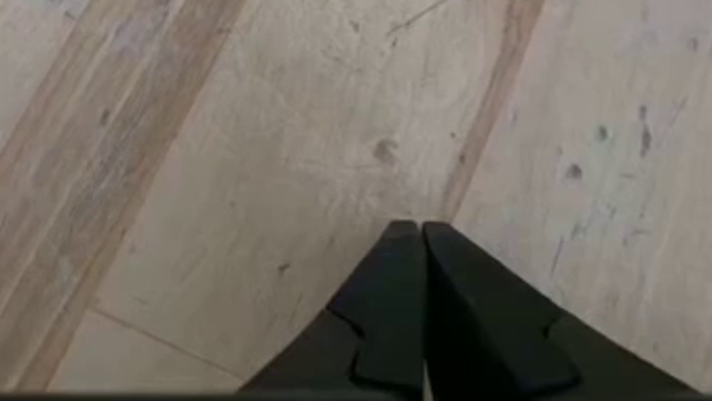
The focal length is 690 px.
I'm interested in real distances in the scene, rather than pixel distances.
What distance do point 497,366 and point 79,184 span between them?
74mm

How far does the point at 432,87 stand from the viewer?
0.114 metres

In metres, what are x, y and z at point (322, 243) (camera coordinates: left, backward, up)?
(0.005, -0.111, -0.007)

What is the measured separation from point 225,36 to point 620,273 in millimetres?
77

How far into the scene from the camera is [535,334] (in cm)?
6.9

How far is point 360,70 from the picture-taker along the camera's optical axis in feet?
0.372

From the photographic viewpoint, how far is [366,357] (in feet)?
0.211

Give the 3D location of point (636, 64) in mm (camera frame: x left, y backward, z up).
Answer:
(-49, -117, 24)

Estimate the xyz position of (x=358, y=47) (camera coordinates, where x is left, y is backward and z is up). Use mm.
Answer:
(0, -114, 26)

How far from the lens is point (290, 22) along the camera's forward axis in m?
0.113

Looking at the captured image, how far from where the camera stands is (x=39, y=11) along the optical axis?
11.0 cm

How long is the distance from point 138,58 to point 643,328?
0.095m

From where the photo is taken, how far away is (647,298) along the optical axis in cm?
11.5

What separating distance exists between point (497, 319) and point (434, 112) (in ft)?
0.163

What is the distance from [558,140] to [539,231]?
0.016 metres

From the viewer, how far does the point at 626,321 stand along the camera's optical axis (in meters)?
0.114

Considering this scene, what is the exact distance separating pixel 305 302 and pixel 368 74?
39 millimetres

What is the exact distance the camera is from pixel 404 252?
0.092 meters
